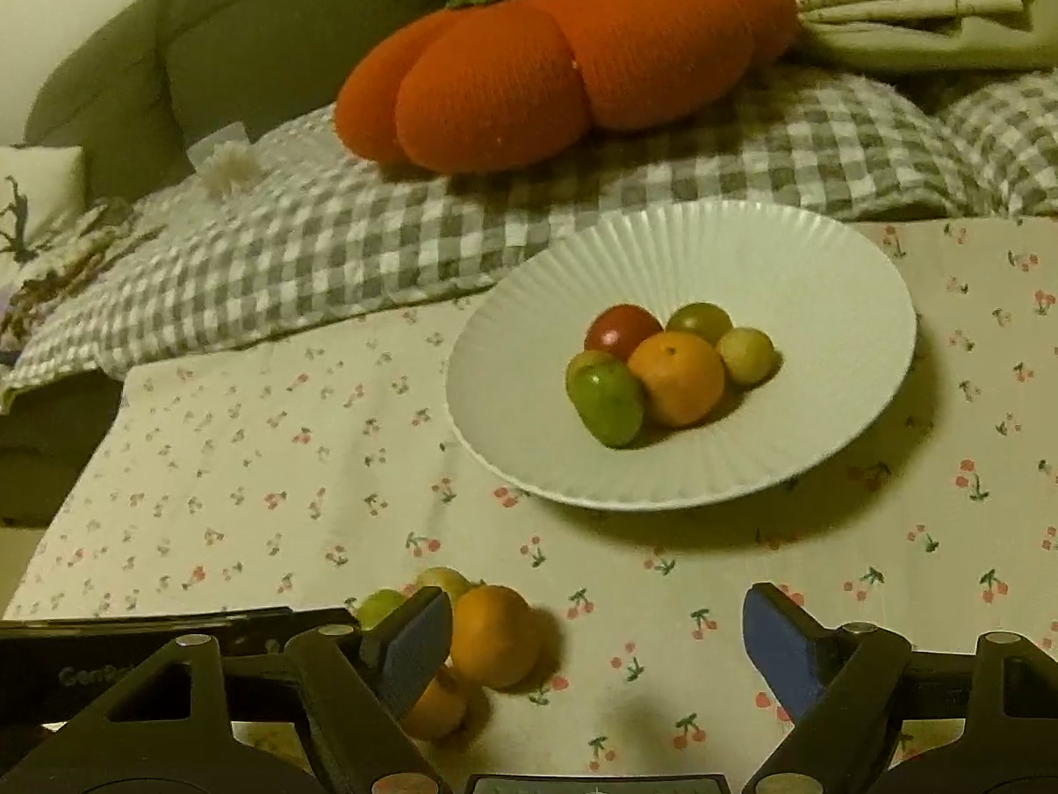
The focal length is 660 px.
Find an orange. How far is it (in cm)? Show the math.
Position in the image: (678, 370)
Edges: (661, 332), (700, 420)
Size in the image = √((700 − 661)² + (420 − 332)²) = 96 px
True size ≈ 4.0 cm
Depth = focal length × true size / size in the image = 660 × 4.0 / 96 = 27.5 cm
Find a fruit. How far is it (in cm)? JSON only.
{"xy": [493, 624], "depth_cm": 21.5}
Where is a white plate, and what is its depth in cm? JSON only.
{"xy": [785, 270], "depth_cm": 31.6}
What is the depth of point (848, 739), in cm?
6.5
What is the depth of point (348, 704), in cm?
7.3
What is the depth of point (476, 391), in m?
0.296
